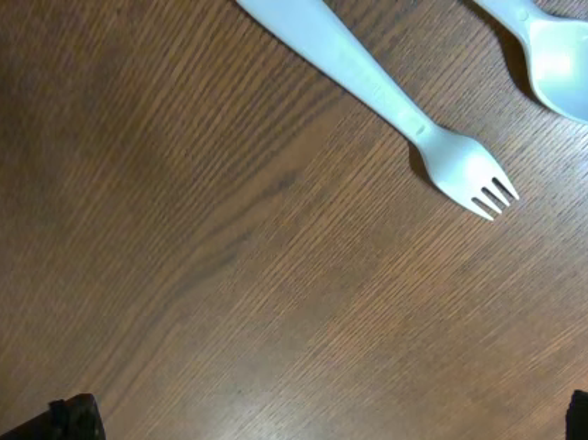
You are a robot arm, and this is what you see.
Imagine looking back at the camera from the far side of the scene. Would the fork at (303,23) be on your right or left compared to the spoon at (578,71)?
A. left B. right
=> B. right
If the spoon at (578,71) and the fork at (303,23) traded places, would the spoon at (578,71) end up to the left or right of the fork at (303,23)?
A. left B. right
=> A. left
